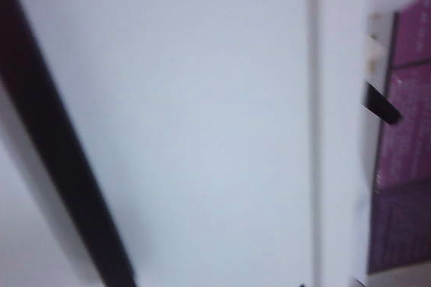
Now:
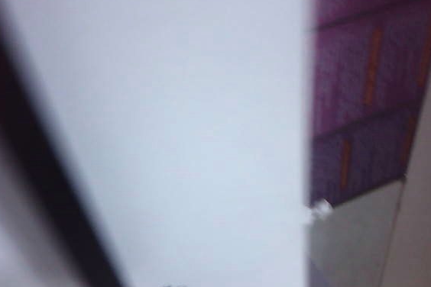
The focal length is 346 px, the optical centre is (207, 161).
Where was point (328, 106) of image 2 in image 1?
[430, 151]
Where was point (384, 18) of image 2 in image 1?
out of view
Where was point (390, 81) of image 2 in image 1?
out of view
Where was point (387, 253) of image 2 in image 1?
out of view
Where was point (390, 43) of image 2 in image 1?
out of view
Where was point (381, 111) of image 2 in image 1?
out of view
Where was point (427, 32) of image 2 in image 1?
out of view
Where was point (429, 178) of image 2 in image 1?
out of view
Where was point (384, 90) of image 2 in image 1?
out of view
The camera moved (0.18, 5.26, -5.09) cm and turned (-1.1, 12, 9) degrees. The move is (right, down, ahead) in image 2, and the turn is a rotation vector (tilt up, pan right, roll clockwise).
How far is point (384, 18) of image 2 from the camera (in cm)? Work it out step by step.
Same point in image 1: out of view, so can't triangulate
Depth by eye ≈ 113.0 cm
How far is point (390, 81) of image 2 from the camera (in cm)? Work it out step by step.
Same point in image 1: out of view, so can't triangulate
Depth by eye ≈ 129.1 cm
